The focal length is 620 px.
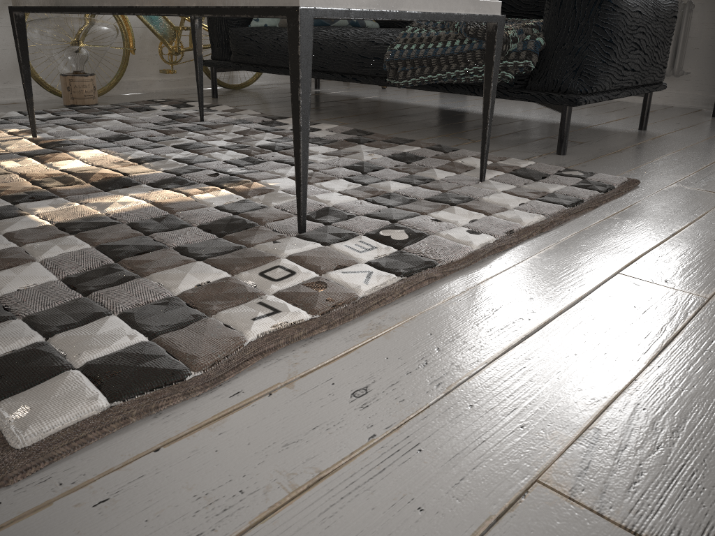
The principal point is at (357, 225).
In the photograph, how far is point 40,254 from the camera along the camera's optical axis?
3.70 ft

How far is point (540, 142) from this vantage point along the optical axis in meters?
2.47

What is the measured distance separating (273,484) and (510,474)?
0.24 m

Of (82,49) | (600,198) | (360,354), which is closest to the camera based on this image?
(360,354)

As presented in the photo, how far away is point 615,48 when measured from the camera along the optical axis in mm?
2146

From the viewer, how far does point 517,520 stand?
582 millimetres

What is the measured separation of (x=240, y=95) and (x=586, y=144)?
2.12m

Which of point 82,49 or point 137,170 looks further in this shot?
point 82,49

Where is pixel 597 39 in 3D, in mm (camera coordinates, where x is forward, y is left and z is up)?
(2102, -816, 634)

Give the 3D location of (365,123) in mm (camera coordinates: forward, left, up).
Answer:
(2836, -37, 471)

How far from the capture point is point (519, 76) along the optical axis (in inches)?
90.1

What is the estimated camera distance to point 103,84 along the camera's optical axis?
3609 mm

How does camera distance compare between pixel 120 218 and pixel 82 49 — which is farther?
pixel 82 49

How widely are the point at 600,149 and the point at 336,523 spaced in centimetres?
207

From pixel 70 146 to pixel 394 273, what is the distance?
57.3 inches

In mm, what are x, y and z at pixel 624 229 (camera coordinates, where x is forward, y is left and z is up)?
(1415, -612, -8)

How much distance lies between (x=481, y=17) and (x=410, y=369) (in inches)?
41.3

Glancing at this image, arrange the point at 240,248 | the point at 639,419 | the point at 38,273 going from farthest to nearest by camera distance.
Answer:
the point at 240,248, the point at 38,273, the point at 639,419

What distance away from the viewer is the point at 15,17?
2.06 metres

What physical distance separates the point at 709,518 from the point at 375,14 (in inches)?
40.8

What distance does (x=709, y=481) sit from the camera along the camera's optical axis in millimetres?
639

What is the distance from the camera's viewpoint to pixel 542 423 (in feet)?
2.38

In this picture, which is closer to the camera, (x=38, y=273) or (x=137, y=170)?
(x=38, y=273)
